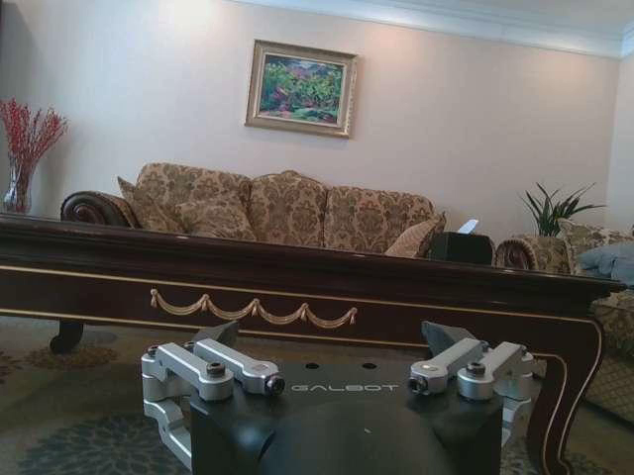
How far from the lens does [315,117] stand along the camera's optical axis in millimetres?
2932

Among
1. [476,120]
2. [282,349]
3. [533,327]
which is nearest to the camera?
[533,327]

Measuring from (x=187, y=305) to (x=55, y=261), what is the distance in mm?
287

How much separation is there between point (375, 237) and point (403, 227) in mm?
209

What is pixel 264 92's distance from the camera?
289.9 cm

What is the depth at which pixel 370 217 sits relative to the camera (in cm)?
261.9

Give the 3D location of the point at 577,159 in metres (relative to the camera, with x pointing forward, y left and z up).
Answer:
(3.107, -2.142, 0.656)

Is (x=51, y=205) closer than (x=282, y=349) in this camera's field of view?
No

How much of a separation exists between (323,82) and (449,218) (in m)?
1.416

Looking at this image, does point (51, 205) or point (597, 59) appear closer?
point (51, 205)

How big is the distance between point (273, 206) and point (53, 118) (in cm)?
169.8

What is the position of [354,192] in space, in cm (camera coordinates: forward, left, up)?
(268.0, -28.9, 33.3)

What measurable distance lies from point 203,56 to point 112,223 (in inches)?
63.14

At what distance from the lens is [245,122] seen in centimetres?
288.8

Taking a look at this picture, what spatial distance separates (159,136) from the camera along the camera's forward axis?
283.7 cm

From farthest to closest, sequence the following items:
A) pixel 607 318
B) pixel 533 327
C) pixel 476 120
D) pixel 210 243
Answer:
1. pixel 476 120
2. pixel 607 318
3. pixel 533 327
4. pixel 210 243

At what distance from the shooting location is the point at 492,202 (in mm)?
3041

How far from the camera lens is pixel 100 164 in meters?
2.796

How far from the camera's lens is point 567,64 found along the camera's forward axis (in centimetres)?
311.5

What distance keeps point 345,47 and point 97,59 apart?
183.1cm

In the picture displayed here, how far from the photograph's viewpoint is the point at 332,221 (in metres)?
2.622

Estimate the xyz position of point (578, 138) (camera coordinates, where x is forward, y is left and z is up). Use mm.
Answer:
(3111, -2154, 834)

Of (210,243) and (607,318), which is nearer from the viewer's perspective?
(210,243)
